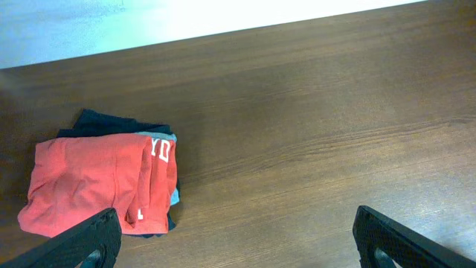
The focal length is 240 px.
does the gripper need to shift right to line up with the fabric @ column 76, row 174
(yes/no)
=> No
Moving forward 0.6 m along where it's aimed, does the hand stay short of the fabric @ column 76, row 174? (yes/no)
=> No
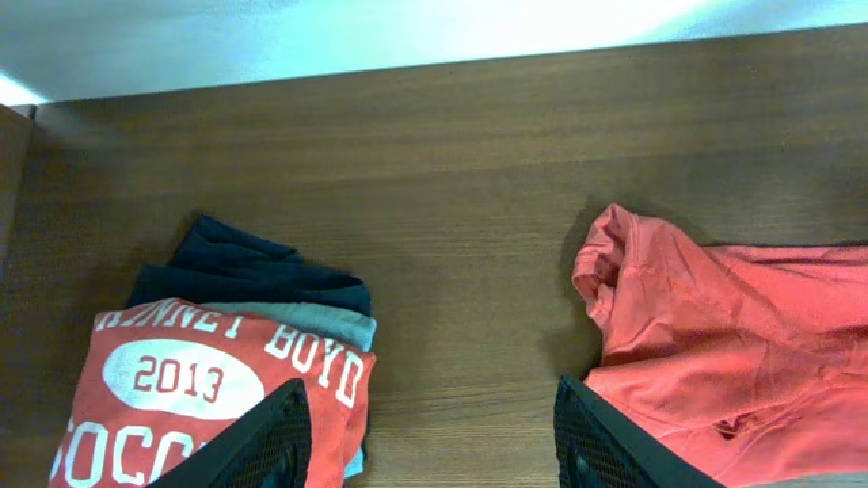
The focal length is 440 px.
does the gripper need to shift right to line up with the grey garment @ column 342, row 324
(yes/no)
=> No
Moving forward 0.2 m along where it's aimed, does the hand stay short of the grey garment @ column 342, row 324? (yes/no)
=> Yes
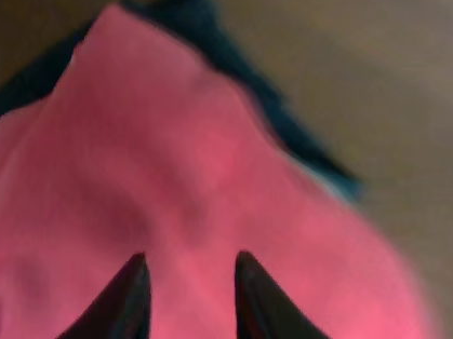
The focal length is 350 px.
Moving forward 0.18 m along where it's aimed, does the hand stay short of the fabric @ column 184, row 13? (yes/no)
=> Yes
